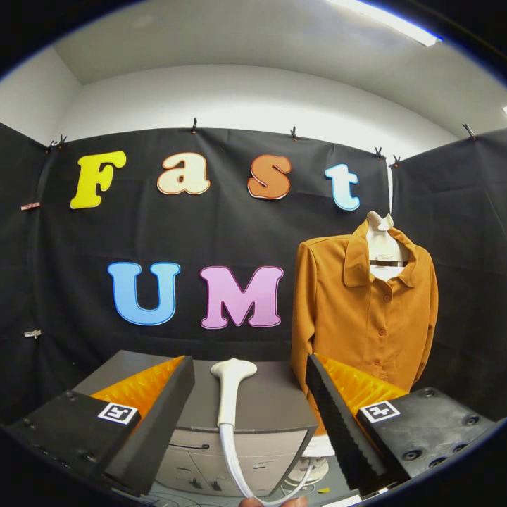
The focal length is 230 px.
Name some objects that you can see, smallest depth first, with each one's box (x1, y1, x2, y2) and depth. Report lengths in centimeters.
1. orange button-up shirt: [292, 221, 438, 434], 46.6 cm
2. white garment steamer: [211, 358, 313, 507], 49.2 cm
3. white garment steamer head: [211, 358, 257, 427], 49.2 cm
4. yellow letter F: [70, 151, 127, 209], 79.7 cm
5. blue letter U: [108, 262, 180, 325], 85.7 cm
6. pink letter M: [201, 266, 284, 329], 99.3 cm

